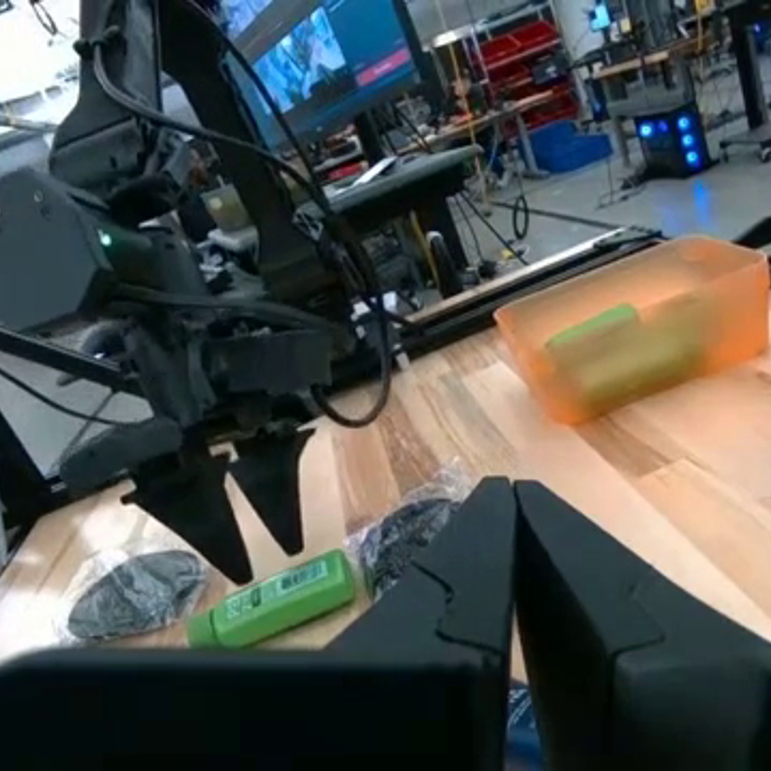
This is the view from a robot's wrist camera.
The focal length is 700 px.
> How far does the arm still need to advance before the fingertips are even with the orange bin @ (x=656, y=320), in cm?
Around 37 cm to go.
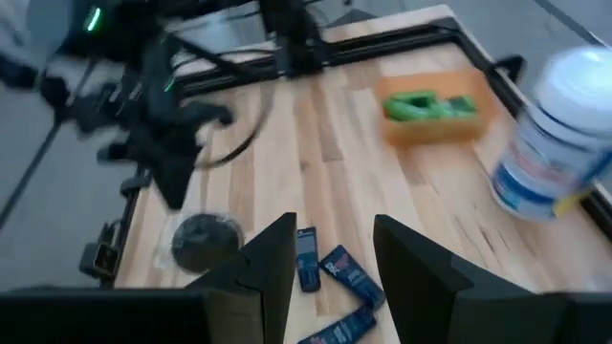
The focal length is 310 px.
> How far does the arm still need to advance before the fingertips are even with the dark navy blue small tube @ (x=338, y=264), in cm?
Around 28 cm to go.
